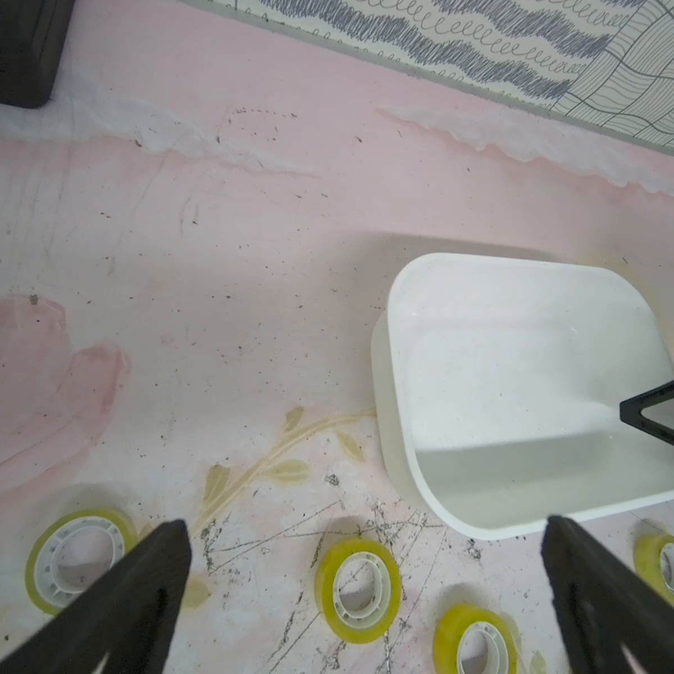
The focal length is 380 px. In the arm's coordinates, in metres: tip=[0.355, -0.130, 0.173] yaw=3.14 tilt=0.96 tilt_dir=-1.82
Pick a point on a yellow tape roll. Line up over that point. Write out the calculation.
Yellow tape roll: pixel (359, 625)
Going straight down, the gripper lands at: (284, 531)
Offset right in the picture ≈ 0.044 m
Offset up in the picture ≈ -0.045 m
Picture right, in the arm's axes = (cos(yaw), sin(yaw)) = (cos(3.14), sin(3.14)) = (-1.000, 0.002)
Picture up, in the arm's axes = (-sin(yaw), cos(yaw)) = (-0.002, -1.000)
Move = offset right * picture right + offset up * picture up = 0.044 * (-1.000, 0.002) + (-0.045) * (-0.002, -1.000) = (-0.044, 0.045) m
New position = tip + move = (0.355, -0.130) + (-0.044, 0.045) = (0.311, -0.085) m
Length of the move = sqrt((-0.044)^2 + 0.045^2) = 0.063 m
Lined up before moving (within 0.02 m)? 0.063 >= 0.02, so no
